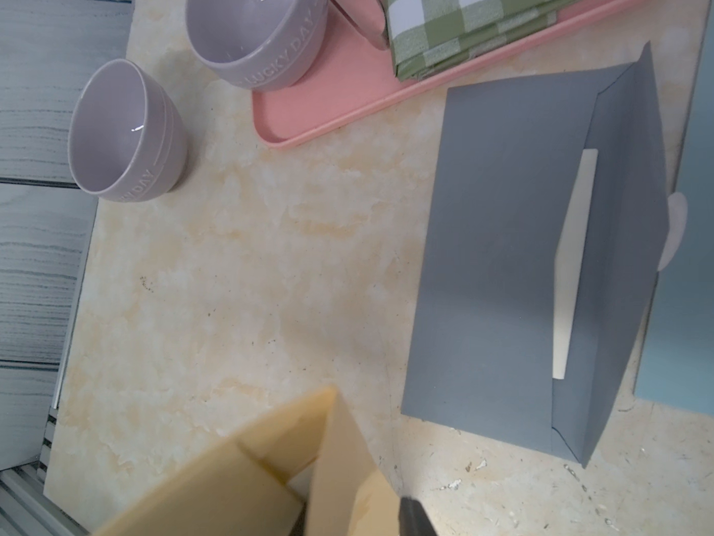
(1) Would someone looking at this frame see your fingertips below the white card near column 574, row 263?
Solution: yes
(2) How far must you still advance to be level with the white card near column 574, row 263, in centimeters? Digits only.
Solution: 13.7
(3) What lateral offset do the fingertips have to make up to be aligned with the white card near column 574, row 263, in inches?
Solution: right 4.9
